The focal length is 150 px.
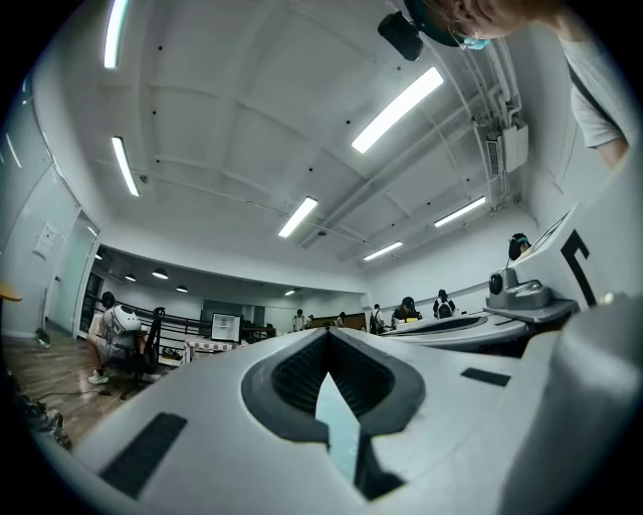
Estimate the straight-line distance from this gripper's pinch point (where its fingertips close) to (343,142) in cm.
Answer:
273.2

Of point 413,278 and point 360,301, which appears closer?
point 413,278

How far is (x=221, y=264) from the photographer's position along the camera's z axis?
10.284 ft

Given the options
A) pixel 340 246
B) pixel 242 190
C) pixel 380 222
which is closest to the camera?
pixel 242 190

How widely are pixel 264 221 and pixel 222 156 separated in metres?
1.932

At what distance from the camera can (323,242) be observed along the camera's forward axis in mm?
4661

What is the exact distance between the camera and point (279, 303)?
5.814 m

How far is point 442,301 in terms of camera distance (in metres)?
3.023

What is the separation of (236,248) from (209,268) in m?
0.796

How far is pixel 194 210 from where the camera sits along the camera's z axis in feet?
9.858

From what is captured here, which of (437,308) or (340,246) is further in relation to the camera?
(340,246)

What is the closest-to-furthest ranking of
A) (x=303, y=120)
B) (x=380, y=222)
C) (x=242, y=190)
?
(x=303, y=120) → (x=242, y=190) → (x=380, y=222)

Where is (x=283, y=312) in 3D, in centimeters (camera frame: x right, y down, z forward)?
(-161.4, 230.2, 580.1)

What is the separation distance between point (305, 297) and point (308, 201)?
4.662 meters

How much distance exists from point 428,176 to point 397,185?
67.7 cm

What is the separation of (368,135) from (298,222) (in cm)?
171.6

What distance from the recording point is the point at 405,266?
4743mm

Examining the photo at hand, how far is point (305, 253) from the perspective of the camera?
4647 mm

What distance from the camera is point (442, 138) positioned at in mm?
1490

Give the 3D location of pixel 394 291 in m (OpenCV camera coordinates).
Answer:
(2.414, 1.236, 4.872)

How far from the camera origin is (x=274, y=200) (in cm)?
324.3

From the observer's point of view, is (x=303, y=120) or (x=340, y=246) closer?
(x=303, y=120)

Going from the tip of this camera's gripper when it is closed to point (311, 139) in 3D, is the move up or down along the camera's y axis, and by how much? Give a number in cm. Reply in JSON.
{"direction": "up", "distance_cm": 181.1}

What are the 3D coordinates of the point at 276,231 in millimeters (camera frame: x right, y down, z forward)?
(-1357, -675, 4244)

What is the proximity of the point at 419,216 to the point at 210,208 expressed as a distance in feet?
17.236

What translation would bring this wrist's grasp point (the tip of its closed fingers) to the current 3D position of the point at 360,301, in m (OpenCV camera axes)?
(1.427, 1.772, 5.684)

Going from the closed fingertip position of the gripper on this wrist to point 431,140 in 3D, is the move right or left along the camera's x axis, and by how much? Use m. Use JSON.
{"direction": "right", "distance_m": 1.731}
